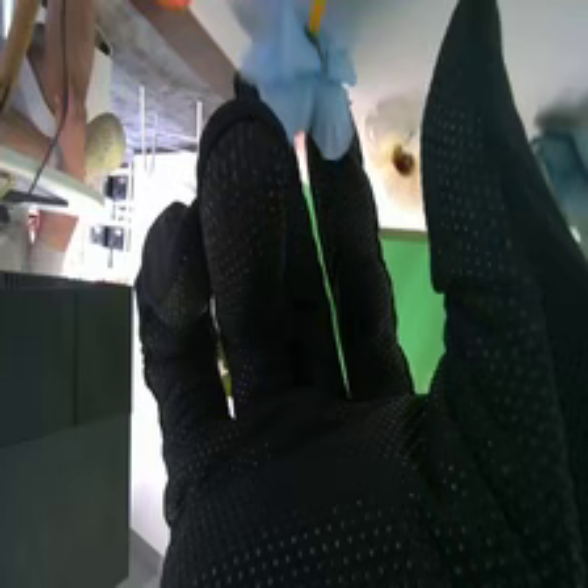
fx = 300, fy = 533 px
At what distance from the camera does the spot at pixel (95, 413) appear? 57.5 cm
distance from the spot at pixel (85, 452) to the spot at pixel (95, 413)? 4.3 cm
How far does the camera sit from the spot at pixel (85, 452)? 55.6 cm
